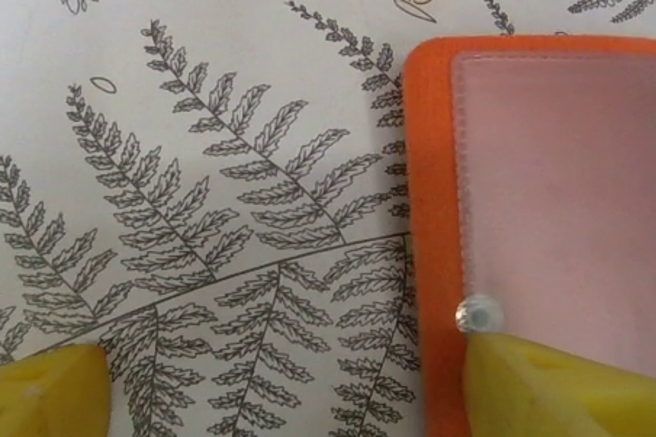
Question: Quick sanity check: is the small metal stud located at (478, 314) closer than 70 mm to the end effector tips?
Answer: Yes.

